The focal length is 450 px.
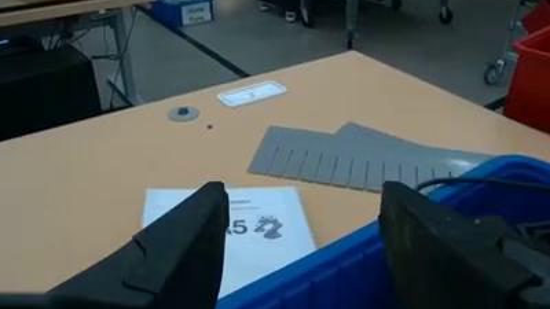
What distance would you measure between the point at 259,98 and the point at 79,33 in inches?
64.17

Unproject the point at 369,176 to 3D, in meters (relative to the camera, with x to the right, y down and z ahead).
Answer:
(0.184, 0.042, 0.880)

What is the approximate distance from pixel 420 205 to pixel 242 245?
616mm

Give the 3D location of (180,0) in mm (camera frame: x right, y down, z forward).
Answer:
(-797, -1305, 3679)

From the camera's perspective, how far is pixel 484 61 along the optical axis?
3.13 meters

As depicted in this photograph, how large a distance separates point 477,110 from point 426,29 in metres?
2.89

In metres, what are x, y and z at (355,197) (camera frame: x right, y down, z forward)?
(0.148, 0.077, 0.829)

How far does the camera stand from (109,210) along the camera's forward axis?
78.1 cm

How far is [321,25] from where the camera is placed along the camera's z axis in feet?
12.62

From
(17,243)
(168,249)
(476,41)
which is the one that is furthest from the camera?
(476,41)

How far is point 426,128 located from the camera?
1.03 m

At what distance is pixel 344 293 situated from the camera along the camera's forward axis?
44.0 centimetres

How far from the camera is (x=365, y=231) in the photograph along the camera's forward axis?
1.448ft

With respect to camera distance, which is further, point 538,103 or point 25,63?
point 25,63

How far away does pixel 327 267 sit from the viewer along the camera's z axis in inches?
16.23

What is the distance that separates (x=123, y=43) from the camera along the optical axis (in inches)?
96.10

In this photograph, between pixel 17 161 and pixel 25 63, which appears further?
pixel 25 63

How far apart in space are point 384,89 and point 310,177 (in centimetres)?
45.6

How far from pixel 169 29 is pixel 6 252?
11.080 ft

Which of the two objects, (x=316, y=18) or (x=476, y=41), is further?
(x=316, y=18)

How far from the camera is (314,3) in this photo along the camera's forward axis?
391.4cm

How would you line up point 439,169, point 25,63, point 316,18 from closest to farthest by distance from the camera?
1. point 439,169
2. point 25,63
3. point 316,18

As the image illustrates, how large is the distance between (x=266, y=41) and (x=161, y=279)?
3581mm
